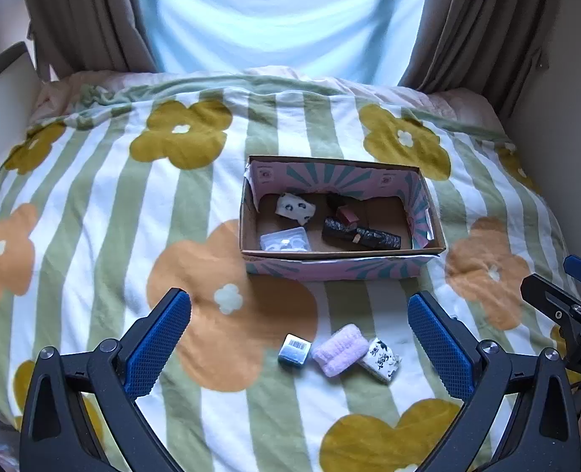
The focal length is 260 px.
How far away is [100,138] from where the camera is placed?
564 mm

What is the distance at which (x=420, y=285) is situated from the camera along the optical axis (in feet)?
1.499

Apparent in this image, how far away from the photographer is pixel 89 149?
53.9 centimetres

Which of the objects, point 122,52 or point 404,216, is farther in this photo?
point 122,52

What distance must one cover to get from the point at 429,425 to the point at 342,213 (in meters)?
0.429

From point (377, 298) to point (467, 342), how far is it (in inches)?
15.46

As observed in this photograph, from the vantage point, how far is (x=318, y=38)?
0.813m

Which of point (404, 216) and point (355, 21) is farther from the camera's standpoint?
point (355, 21)

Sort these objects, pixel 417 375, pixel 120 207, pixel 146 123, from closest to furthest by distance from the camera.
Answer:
pixel 417 375 → pixel 120 207 → pixel 146 123

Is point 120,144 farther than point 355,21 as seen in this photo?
No

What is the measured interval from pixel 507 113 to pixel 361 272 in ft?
3.403

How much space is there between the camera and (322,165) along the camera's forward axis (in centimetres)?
44.6

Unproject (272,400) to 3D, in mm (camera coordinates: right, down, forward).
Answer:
(-30, 249, 335)

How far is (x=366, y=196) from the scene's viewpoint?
51.2 centimetres

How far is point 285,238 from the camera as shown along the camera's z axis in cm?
45.5

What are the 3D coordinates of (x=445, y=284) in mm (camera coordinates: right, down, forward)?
(317, 104, 461)

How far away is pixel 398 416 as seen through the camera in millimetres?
318

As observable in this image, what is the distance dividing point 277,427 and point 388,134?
691 mm

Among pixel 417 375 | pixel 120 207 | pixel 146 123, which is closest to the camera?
pixel 417 375

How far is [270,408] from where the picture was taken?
0.327 metres

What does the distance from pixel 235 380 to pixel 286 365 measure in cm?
8.3

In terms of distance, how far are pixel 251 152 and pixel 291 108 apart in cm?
19.9

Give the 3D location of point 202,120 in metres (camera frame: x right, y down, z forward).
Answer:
(-0.235, -0.300, 0.609)
